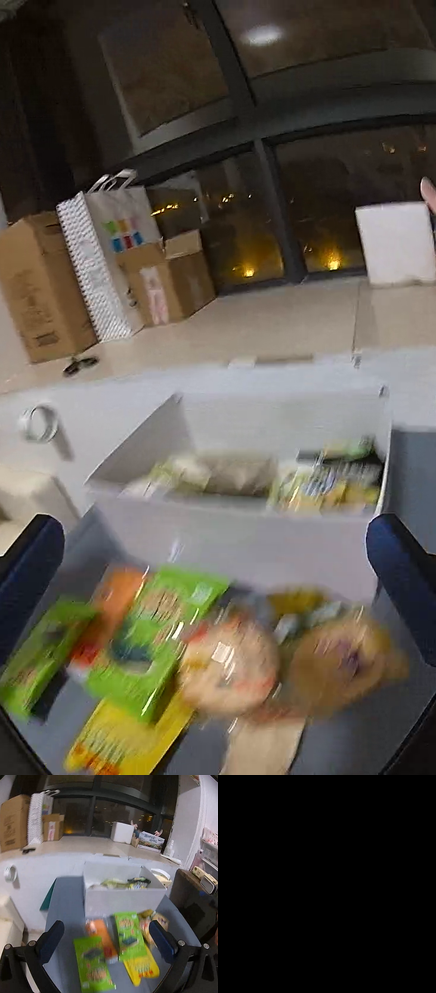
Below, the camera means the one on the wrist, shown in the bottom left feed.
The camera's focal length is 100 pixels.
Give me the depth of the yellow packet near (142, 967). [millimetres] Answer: 186 mm
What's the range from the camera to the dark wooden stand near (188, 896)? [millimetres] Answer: 1015 mm
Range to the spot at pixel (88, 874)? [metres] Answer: 0.461 m
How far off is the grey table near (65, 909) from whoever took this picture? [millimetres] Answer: 333 mm
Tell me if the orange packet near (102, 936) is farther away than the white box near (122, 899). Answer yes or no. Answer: no
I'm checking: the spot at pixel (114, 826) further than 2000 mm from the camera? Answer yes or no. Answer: no
